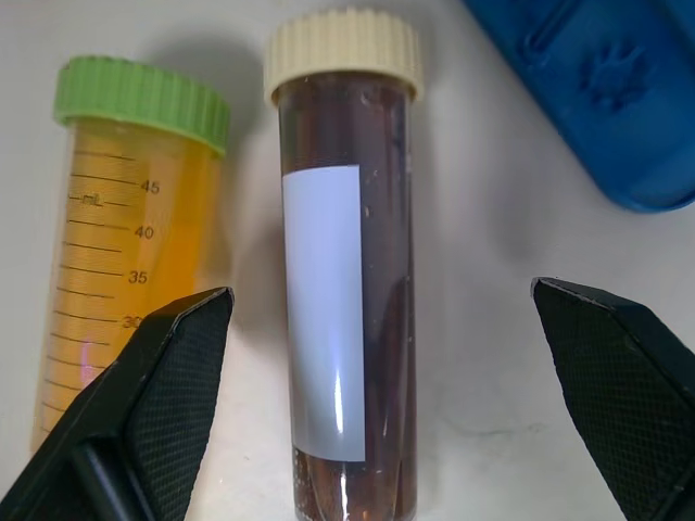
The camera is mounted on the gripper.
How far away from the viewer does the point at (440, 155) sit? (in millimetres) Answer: Around 113 millimetres.
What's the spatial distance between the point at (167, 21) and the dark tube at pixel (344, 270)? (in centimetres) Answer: It comes to 8.4 centimetres.
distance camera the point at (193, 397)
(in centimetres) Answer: 7.4 centimetres.
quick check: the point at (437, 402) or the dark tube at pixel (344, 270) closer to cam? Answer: The dark tube at pixel (344, 270), it seems.
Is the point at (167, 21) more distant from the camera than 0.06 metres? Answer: yes
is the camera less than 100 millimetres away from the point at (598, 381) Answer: yes
